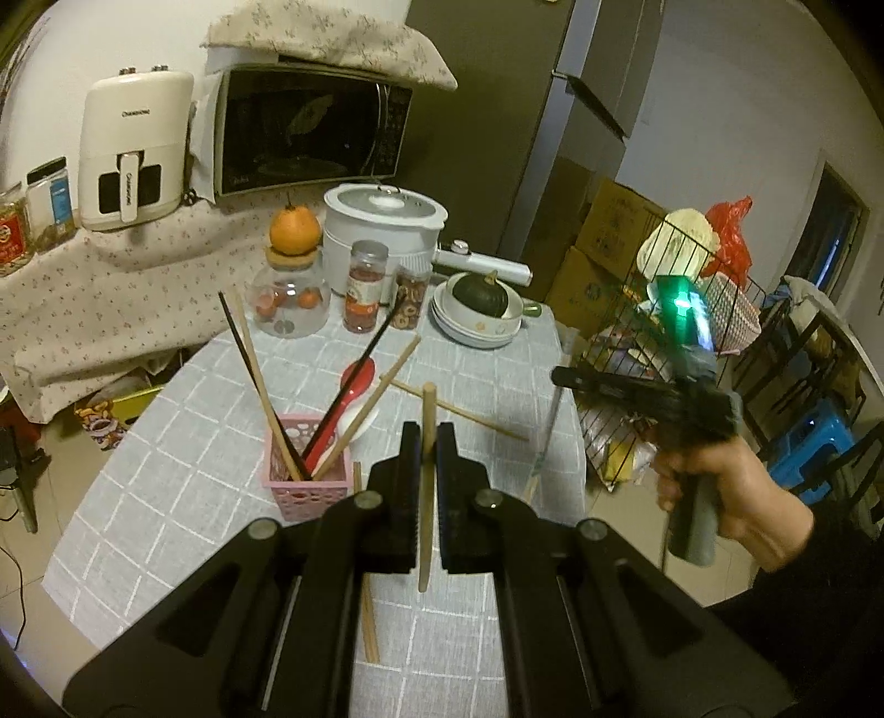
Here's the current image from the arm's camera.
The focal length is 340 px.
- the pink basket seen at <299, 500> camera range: 27 centimetres
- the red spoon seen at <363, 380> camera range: 30 centimetres
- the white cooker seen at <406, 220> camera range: 53 centimetres
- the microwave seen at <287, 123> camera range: 49 centimetres
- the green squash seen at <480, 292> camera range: 57 centimetres
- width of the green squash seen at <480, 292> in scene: 9 centimetres
